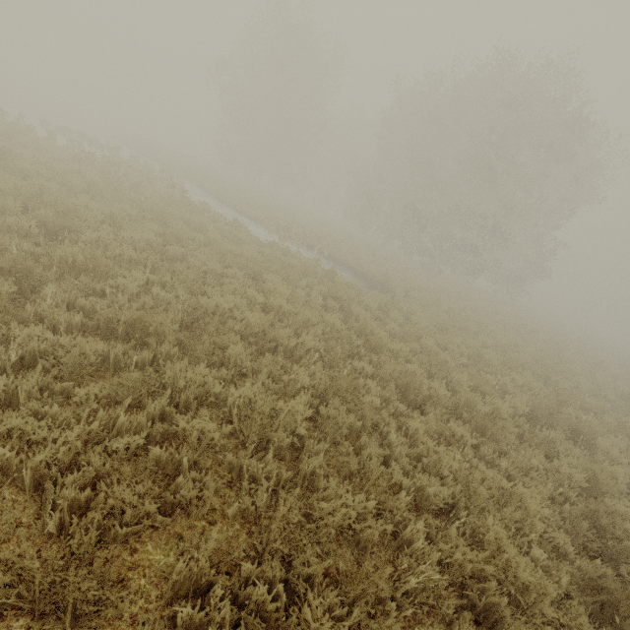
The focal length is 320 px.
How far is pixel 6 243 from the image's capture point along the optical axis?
551cm

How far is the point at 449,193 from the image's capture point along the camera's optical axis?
91.8 ft

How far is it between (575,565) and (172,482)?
5.25 meters

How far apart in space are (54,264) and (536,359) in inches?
644

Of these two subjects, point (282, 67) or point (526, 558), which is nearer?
point (526, 558)

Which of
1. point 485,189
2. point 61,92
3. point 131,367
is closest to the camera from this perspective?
point 131,367

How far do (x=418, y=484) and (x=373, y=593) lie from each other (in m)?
1.74

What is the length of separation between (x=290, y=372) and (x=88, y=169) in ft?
41.9

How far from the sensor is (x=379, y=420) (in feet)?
17.6

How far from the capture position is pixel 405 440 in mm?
5207

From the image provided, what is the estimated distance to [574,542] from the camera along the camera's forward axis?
4719mm

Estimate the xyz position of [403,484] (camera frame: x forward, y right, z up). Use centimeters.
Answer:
(424, 119, -229)

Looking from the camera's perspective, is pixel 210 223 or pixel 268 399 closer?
pixel 268 399

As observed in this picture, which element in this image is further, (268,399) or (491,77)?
(491,77)

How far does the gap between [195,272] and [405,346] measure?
18.0 feet

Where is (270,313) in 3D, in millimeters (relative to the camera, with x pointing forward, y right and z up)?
(7289, -1036, 34)

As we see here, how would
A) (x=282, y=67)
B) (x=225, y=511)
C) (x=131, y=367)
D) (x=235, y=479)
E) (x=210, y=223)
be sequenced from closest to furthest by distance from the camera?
(x=225, y=511)
(x=235, y=479)
(x=131, y=367)
(x=210, y=223)
(x=282, y=67)

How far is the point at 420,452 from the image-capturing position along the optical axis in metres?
5.01

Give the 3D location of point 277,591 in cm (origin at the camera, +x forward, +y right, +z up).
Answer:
(263, -32, -231)

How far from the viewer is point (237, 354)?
526 cm

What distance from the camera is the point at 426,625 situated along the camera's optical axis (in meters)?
3.06
